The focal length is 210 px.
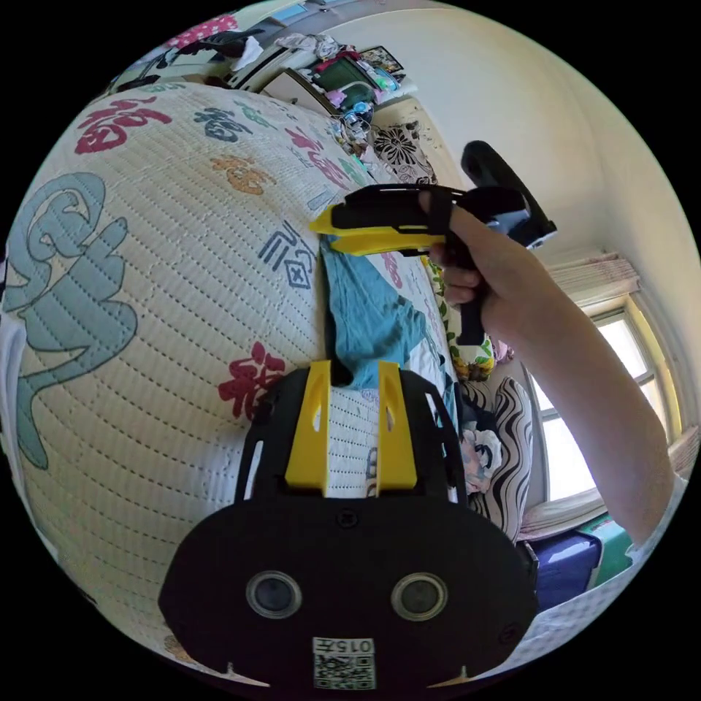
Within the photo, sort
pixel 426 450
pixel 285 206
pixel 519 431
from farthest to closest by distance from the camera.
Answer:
pixel 519 431
pixel 285 206
pixel 426 450

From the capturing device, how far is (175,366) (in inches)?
2.98

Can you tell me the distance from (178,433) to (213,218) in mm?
133

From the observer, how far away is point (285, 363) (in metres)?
0.135

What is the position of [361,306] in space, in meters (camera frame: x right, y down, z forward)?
(0.008, -0.061, 0.236)

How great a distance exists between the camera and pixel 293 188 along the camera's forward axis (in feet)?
0.584

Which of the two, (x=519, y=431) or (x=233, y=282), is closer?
(x=233, y=282)

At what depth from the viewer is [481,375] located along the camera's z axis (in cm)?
121.5

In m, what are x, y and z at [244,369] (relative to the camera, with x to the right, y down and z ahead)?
(-0.063, 0.007, 0.108)

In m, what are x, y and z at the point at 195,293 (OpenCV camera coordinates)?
(-0.087, -0.035, 0.089)

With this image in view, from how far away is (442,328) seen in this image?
39.03 inches

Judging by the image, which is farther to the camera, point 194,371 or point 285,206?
point 285,206

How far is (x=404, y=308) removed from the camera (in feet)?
1.304

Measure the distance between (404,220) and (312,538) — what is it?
186mm

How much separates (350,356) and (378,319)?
0.321 ft

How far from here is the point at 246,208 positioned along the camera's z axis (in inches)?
4.86

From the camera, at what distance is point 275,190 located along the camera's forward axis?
153 mm

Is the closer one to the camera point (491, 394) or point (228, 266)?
point (228, 266)

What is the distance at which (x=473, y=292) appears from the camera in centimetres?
15.1

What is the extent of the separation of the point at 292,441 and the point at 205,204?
0.527 ft

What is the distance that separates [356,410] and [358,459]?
1.89 inches

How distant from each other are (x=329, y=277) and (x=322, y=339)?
66mm

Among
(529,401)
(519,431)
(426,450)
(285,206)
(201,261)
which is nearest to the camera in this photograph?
(426,450)
